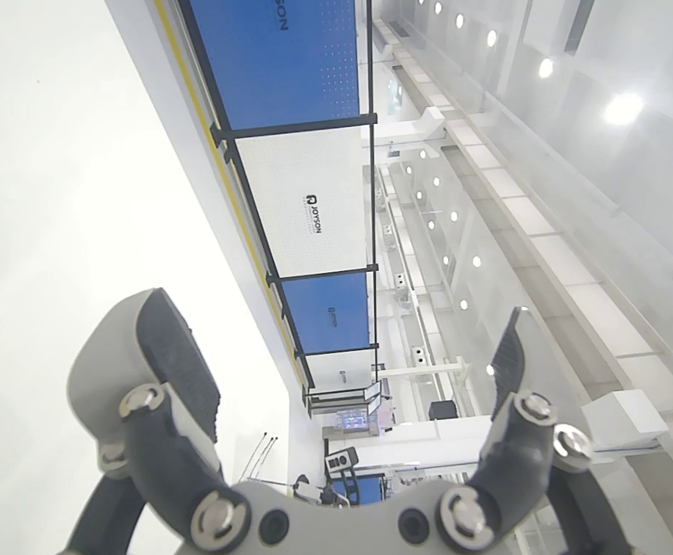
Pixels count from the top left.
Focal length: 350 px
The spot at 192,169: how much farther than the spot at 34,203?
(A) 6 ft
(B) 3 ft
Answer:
(A) 6 ft
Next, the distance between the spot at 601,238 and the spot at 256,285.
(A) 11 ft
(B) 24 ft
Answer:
(A) 11 ft
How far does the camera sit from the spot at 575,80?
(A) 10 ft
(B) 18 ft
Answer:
(A) 10 ft
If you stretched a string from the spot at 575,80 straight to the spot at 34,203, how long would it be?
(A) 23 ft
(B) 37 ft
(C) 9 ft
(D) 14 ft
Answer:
(D) 14 ft
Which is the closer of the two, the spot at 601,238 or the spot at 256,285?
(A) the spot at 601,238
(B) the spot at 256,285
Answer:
(B) the spot at 256,285
